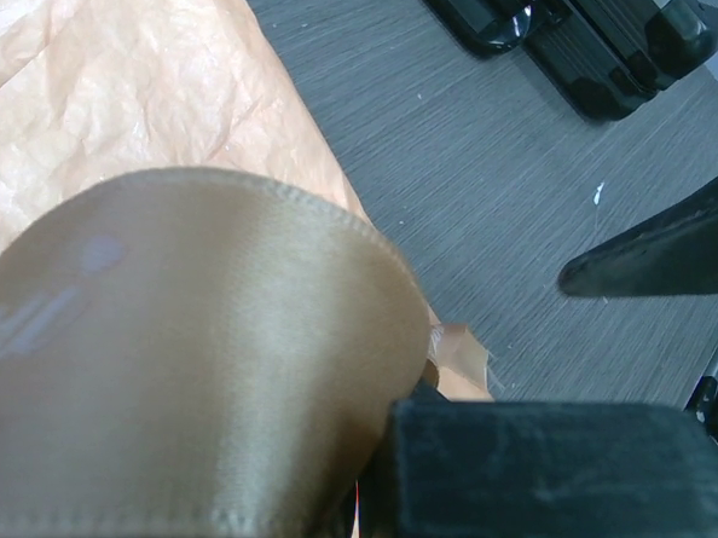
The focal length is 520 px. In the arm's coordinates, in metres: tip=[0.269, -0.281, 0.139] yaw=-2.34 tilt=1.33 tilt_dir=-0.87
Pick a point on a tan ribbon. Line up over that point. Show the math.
Tan ribbon: pixel (253, 278)
Spot straight below the gripper: (258, 398)
Offset right in the image: about -0.043 m
Offset up in the image: about -0.025 m, after correcting for the viewing angle (in raw pixels, the point is above the landing spot)
Image right, in the arm's axes = (cos(yaw), sin(yaw)) = (cos(-2.34), sin(-2.34)) = (-0.696, -0.718)
Image up, in the arm's axes = (-sin(yaw), cos(yaw)) = (0.718, -0.696)
Move = offset right * image right + offset up * image up = -0.043 * (-0.696, -0.718) + (-0.025) * (0.718, -0.696) = (0.012, 0.048) m
Goal = tip + move = (0.269, -0.281) + (0.012, 0.048) = (0.281, -0.233) m
Length of the move = sqrt(0.012^2 + 0.048^2) = 0.049 m
Already lined up (within 0.02 m)? 0.049 >= 0.02, so no
